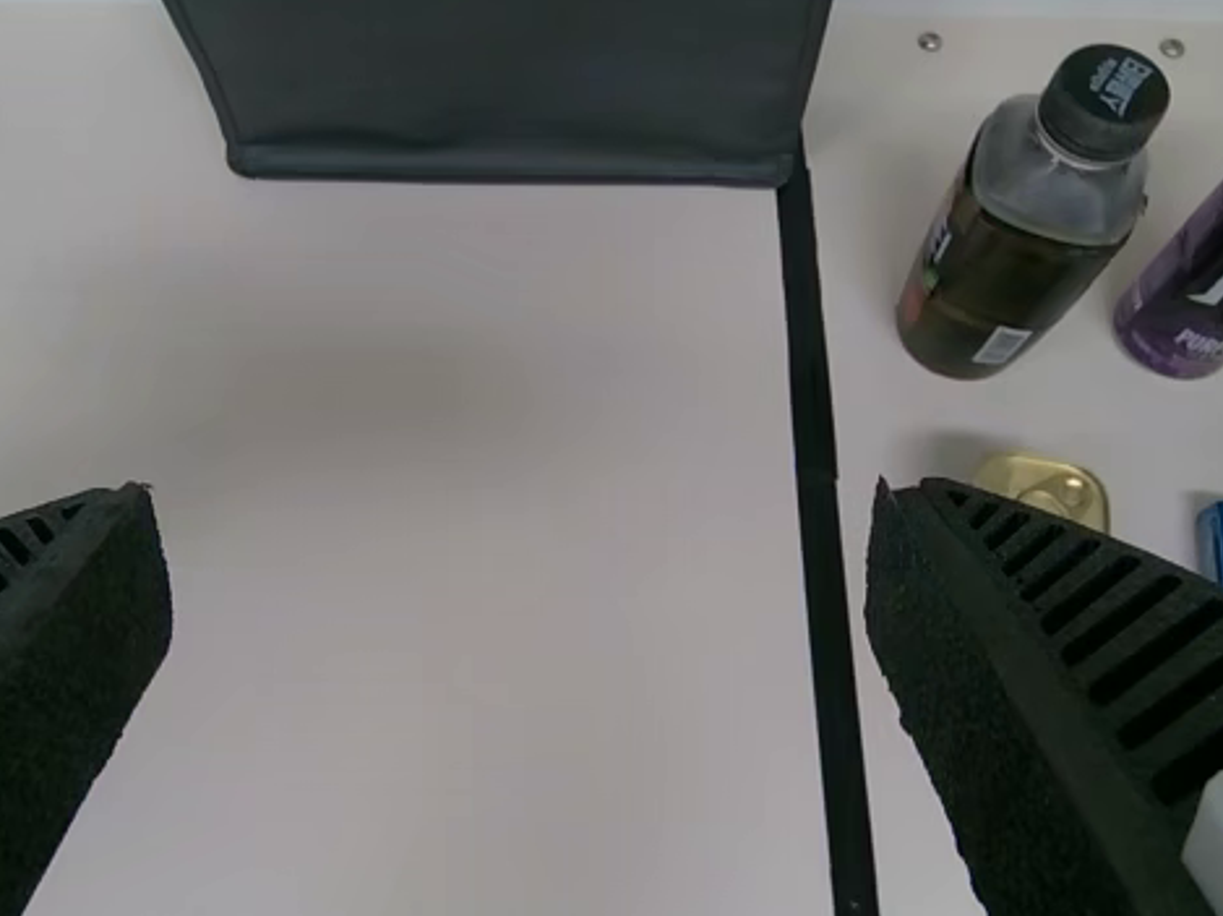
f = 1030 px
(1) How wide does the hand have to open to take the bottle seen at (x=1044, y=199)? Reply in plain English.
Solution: Looks like 6.6 centimetres.
